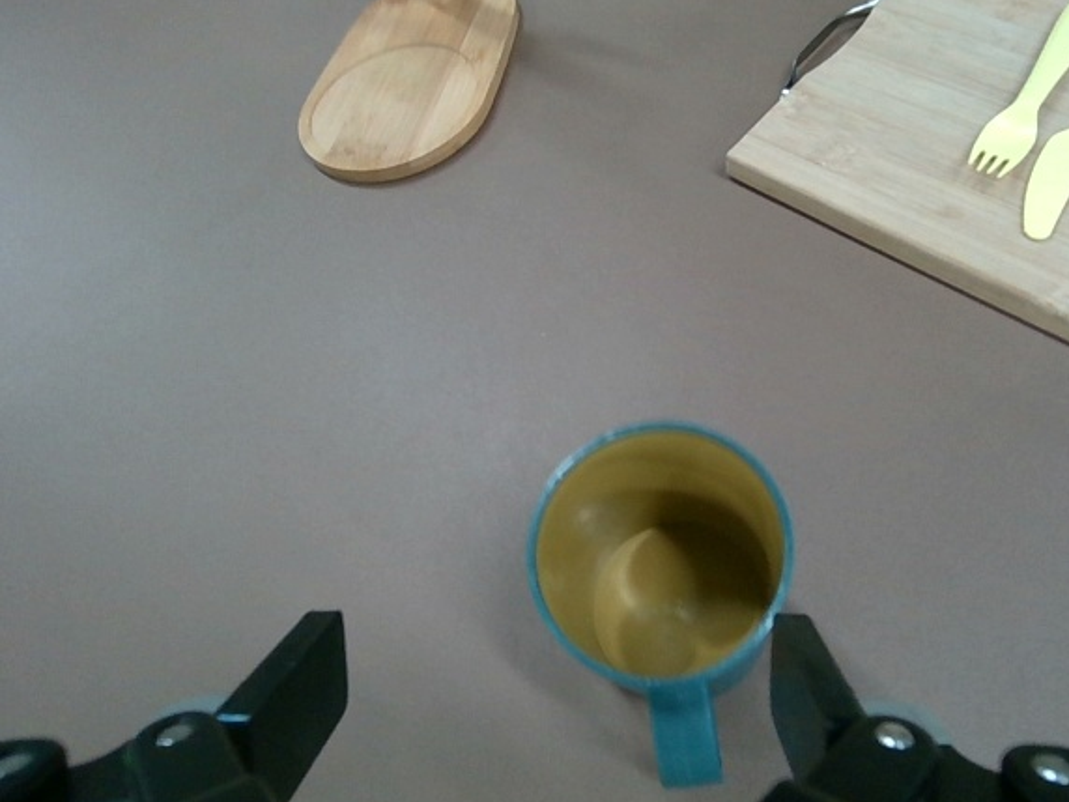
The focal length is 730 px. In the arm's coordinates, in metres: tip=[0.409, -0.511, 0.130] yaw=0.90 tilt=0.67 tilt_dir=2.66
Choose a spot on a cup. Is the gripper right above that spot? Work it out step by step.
Cup: pixel (662, 533)
Where the gripper would land: (636, 731)
Error right in the picture ~ 0.016 m
Error up in the picture ~ 0.076 m
Picture right, in the arm's axes = (cos(yaw), sin(yaw)) = (cos(0.90), sin(0.90)) = (0.622, 0.783)
Picture up, in the arm's axes = (-sin(yaw), cos(yaw)) = (-0.783, 0.622)
Move = error right * picture right + error up * picture up = 0.016 * (0.622, 0.783) + 0.076 * (-0.783, 0.622) = (-0.050, 0.060) m
Goal = tip + move = (0.409, -0.511) + (-0.050, 0.060) = (0.359, -0.451) m
Length of the move = sqrt((-0.050)**2 + 0.060**2) = 0.078 m
Lined up (within 0.02 m)? 0.078 >= 0.02, so no
